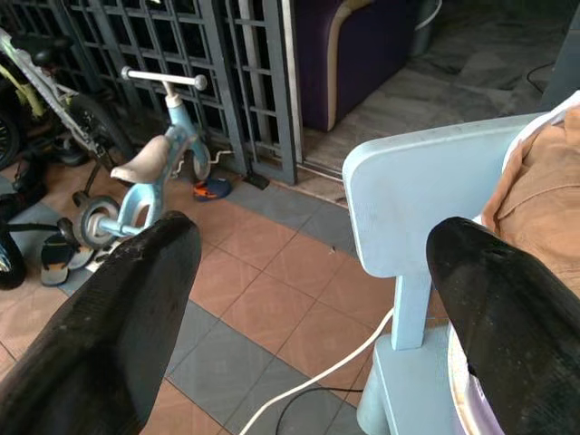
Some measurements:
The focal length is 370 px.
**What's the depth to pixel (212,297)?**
Measured from the camera, pixel (212,297) is 1.044 metres away.

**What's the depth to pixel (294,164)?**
Measured from the camera, pixel (294,164) is 1.278 metres away.

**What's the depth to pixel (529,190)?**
Measured from the camera, pixel (529,190) is 0.305 metres away.

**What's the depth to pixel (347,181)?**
Measured from the camera, pixel (347,181) is 0.401 metres away.

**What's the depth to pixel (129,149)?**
Measured from the camera, pixel (129,149) is 1.212 metres away.

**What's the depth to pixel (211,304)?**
Measured from the camera, pixel (211,304) is 1.031 metres away.

